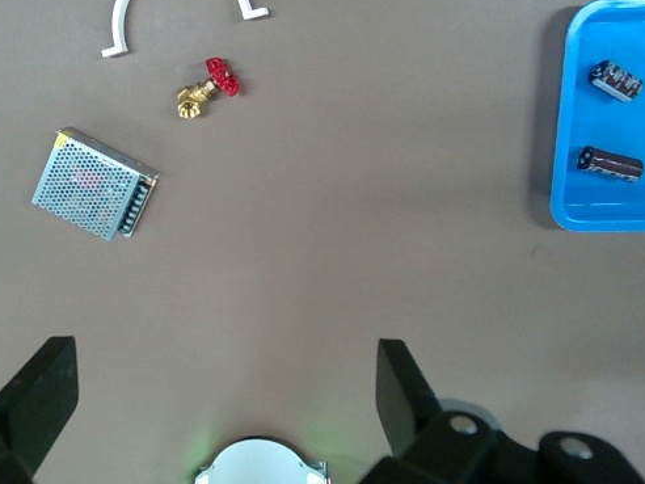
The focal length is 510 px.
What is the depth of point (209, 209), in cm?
65.2
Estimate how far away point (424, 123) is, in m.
0.612
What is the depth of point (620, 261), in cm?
63.4
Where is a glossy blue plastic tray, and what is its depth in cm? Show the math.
Location: (628, 32)
Edge pixels: (612, 0), (612, 230)
Size in the image = 230 - 0 = 230 px
Real size ~ 26.0 cm
Distance = focal length * real size / size in the image = 510 * 26.0 / 230 = 57.7 cm
